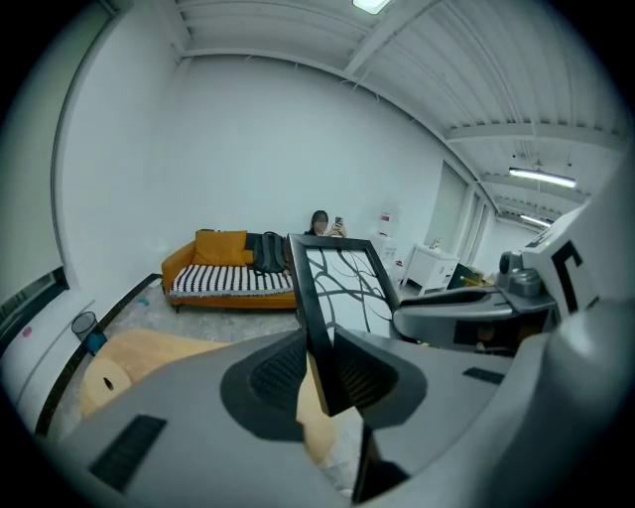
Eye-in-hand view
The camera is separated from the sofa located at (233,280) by 3.7 feet.
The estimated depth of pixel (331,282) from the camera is 0.4 feet.
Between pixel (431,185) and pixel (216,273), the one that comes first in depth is pixel (216,273).
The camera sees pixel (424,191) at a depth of 6.7 feet.
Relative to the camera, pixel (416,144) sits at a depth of 5.6 feet.
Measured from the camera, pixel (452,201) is 7.8 feet away.
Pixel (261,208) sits 4.9 feet from the camera.
